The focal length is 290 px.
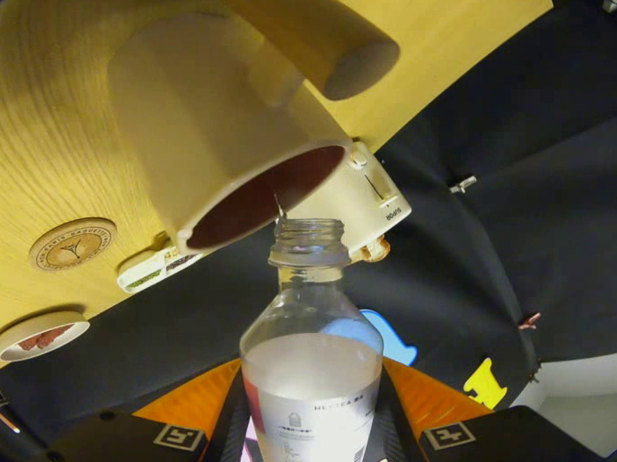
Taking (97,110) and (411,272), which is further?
(411,272)

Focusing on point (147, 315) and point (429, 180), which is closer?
point (147, 315)

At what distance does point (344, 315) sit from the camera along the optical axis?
0.359 ft

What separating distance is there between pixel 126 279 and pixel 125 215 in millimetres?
143

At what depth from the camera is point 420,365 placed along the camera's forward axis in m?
0.833

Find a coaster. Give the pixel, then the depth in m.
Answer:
[72, 244], 0.208 m

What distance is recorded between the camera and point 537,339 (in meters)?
1.079

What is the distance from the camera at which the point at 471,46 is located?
1.240 feet

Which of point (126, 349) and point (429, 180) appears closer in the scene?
point (126, 349)

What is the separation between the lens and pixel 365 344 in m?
0.105

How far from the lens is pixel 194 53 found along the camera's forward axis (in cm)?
9.3

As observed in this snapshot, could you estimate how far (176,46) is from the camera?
9.4 centimetres

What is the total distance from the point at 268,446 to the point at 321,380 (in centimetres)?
6.0

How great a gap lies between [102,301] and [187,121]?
1.560 feet

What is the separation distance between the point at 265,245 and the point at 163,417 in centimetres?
71.1

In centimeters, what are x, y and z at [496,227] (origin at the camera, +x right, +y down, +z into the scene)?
(79.4, -2.2, 106.9)

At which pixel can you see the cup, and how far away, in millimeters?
(224, 153), 83 millimeters

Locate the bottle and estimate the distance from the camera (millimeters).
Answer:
(312, 387), 94 millimeters

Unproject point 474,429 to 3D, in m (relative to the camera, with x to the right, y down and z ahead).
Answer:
(0.051, 0.071, 0.059)

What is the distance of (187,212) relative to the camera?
8.6cm

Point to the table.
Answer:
(4, 135)
